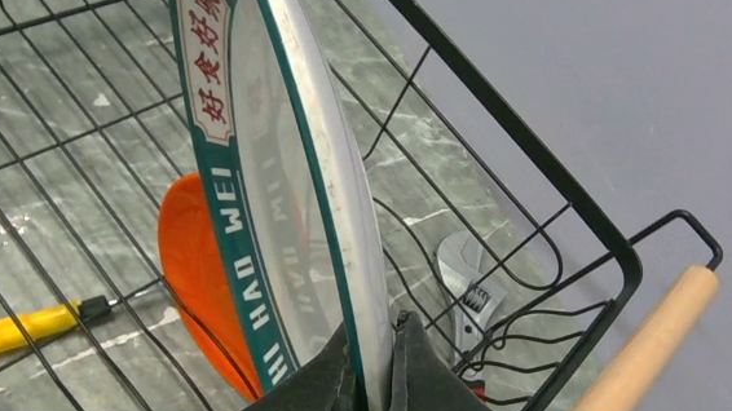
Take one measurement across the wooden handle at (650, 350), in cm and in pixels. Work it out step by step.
Physical size ≈ 1.8 cm
Opposite edges: (633, 336), (666, 363)
Apparent size = √((666 − 633)² + (363 − 336)²) = 43 px
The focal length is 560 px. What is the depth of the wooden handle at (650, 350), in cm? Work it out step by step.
Depth = focal length × physical size ÷ apparent size = 560 × 1.8 ÷ 43 = 23.4 cm
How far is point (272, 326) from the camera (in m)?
0.251
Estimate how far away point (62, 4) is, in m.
0.441
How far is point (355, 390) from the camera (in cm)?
9.1
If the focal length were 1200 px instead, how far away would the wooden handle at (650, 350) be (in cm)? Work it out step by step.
Depth = focal length × physical size ÷ apparent size = 1200 × 1.8 ÷ 43 = 50.2 cm
